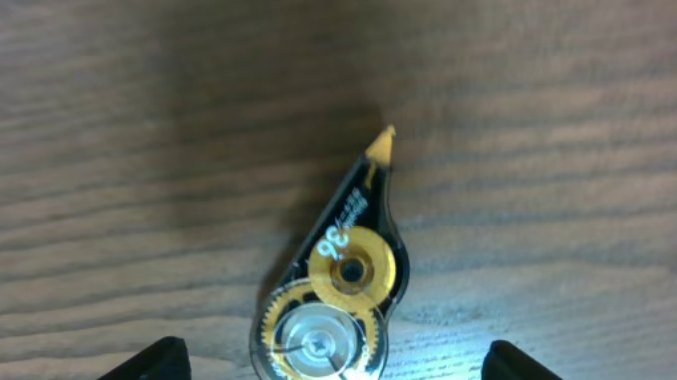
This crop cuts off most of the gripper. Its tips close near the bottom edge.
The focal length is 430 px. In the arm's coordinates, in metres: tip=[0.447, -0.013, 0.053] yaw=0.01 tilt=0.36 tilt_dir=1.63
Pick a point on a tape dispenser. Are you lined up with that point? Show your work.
Tape dispenser: pixel (330, 302)
Where the gripper would land: (333, 299)
Error right in the picture: about -0.001 m
Error up in the picture: about -0.001 m
Picture right, in the arm's axes = (cos(yaw), sin(yaw)) = (cos(0.01), sin(0.01)) = (1.000, 0.010)
Picture up, in the arm's axes = (-sin(yaw), cos(yaw)) = (-0.010, 1.000)
Move = error right * picture right + error up * picture up = -0.001 * (1.000, 0.010) + (-0.001) * (-0.010, 1.000) = (-0.001, -0.001) m
New position = tip + move = (0.447, -0.013) + (-0.001, -0.001) = (0.446, -0.014) m
Length of the move = sqrt((-0.001)^2 + (-0.001)^2) = 0.001 m
Lined up (within 0.02 m)? 0.001 < 0.02, so yes
